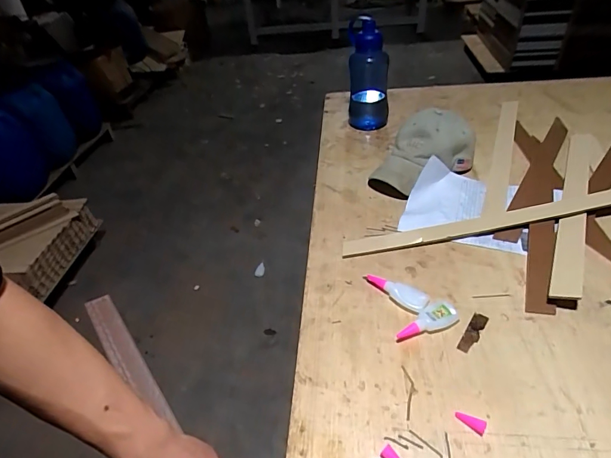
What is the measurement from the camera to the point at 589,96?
1212 millimetres

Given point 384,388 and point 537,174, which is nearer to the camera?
point 384,388

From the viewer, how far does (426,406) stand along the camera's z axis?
0.488m

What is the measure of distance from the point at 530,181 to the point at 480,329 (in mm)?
403

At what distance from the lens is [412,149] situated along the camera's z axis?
83.5 centimetres

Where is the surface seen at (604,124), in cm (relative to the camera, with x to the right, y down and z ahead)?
(73.3, -25.6, 95.3)

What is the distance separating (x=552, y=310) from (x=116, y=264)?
73.27 inches

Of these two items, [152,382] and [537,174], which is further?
[537,174]

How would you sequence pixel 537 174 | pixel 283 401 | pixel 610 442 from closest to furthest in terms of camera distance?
pixel 610 442 → pixel 537 174 → pixel 283 401

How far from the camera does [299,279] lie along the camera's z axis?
1.781 m

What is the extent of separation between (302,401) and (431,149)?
1.814 ft

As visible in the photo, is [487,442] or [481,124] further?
[481,124]

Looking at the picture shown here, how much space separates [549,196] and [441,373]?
46.6 centimetres

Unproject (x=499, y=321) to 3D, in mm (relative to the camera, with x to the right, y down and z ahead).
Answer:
(286, 137, 574)

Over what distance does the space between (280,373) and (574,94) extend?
1.345 m

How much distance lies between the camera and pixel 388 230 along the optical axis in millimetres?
750

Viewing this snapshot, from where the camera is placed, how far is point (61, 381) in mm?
355

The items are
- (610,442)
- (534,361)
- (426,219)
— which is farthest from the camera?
(426,219)

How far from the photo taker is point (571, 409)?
47.4cm

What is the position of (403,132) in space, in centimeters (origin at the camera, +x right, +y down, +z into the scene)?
(21.5, -21.2, 85.4)

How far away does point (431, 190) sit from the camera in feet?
2.647

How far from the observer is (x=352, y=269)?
2.236 ft

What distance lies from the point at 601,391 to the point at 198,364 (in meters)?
1.287
